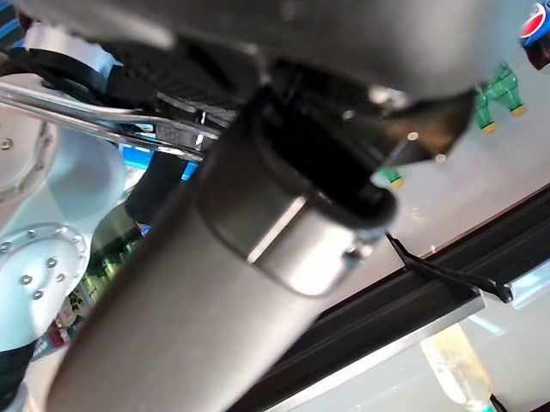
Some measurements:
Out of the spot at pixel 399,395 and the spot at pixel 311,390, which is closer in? spot at pixel 311,390
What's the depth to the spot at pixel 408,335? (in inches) 13.8
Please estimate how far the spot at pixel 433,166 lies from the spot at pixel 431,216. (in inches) 4.6
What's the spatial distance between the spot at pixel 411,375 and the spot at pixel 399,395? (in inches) 2.2
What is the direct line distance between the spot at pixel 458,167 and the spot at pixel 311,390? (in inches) 22.1
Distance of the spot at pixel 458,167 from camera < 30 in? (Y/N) Y
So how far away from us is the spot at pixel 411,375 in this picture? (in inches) 24.0
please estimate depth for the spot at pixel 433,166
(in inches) 23.7
